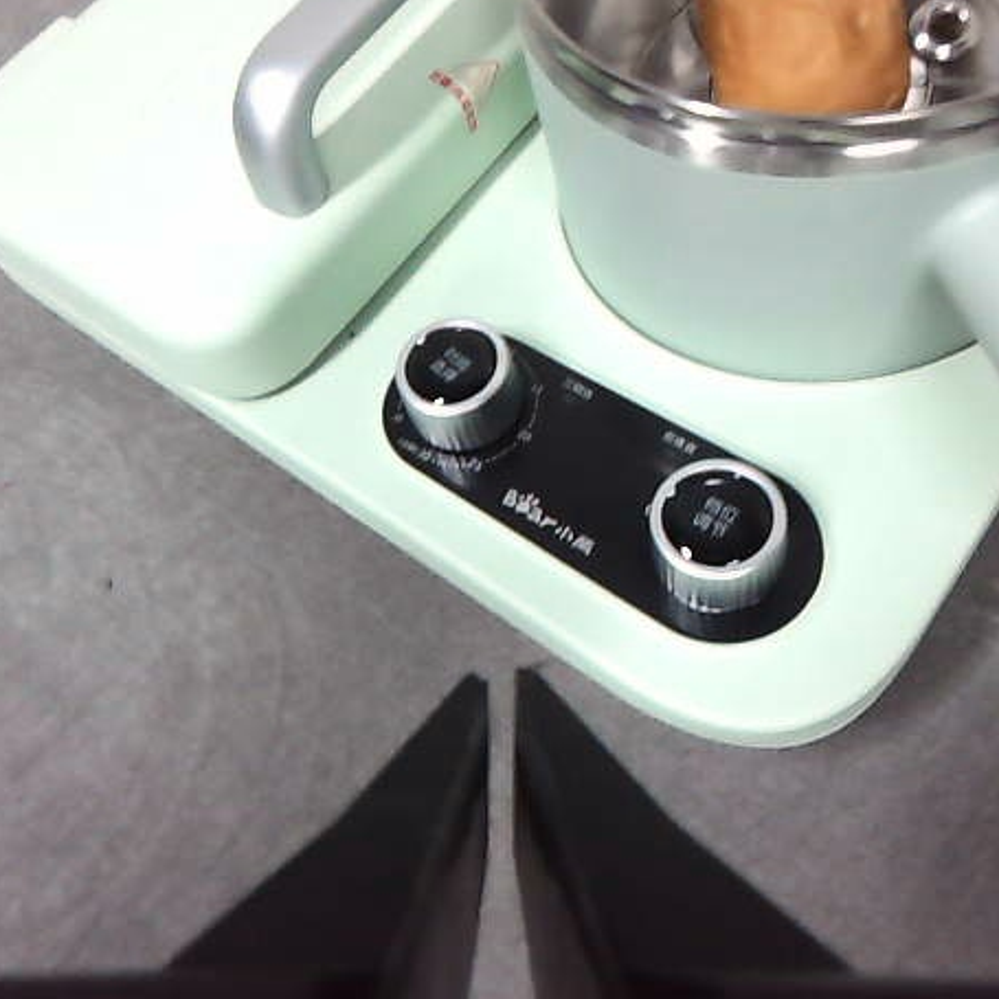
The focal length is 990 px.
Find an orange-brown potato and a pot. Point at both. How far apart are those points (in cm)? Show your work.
Orange-brown potato: pixel (802, 20), depth ≈ 23.4 cm
Pot: pixel (877, 242), depth ≈ 22.2 cm
Offset in the image plane ≈ 5.6 cm
Depth offset = 23.4 − 22.2 = 1.2 cm
Total distance = √(offset in the image plane² + depth offset²) = √(5.6² + 1.2²) = 5.7 cm
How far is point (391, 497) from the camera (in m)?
0.282
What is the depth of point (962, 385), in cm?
26.6
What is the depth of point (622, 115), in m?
0.221
